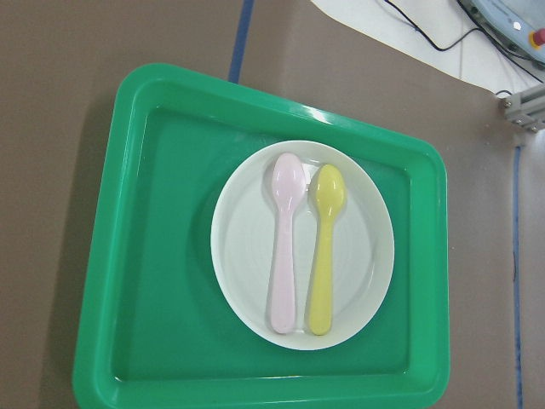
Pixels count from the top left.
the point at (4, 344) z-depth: 26.7 centimeters
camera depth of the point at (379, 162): 41.7 centimeters
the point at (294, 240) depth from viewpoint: 35.7 centimeters
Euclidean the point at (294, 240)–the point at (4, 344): 23.0 centimeters
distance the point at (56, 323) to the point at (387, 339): 29.3 centimeters
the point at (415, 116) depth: 45.4 centimeters
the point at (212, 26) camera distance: 36.4 centimeters
